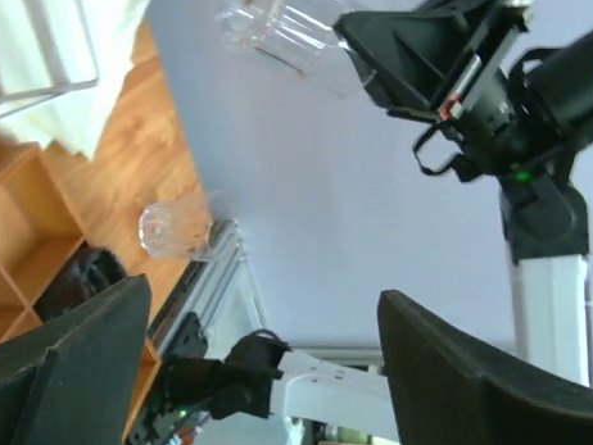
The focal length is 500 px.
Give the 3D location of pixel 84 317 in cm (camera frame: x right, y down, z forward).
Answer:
(-4.5, 2.0, 10.2)

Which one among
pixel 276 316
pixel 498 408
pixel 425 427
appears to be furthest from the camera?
pixel 276 316

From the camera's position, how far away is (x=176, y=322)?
63.5cm

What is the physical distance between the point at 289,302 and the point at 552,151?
1.927ft

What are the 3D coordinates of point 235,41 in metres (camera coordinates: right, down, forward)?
(-0.038, -0.112, 0.309)

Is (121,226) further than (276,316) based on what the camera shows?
No

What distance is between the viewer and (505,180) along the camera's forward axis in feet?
1.368

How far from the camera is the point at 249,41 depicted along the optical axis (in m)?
0.306

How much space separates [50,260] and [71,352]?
34.2 centimetres

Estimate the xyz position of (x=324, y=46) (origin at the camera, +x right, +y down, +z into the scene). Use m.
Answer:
(0.017, -0.110, 0.315)

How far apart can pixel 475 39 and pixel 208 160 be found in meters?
0.520

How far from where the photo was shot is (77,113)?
0.457 meters

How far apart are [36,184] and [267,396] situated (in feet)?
1.046

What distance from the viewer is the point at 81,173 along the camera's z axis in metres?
0.483

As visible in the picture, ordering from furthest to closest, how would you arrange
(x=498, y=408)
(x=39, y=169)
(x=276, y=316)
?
(x=276, y=316) → (x=39, y=169) → (x=498, y=408)

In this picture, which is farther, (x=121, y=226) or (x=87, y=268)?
(x=121, y=226)

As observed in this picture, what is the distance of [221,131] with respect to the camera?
2.485 ft

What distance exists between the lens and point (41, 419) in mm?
73

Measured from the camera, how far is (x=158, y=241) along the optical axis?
0.590 meters

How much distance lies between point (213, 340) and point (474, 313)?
423mm

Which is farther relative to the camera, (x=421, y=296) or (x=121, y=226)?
(x=421, y=296)

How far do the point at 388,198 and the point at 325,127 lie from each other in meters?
0.143

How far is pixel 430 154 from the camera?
70.1 centimetres
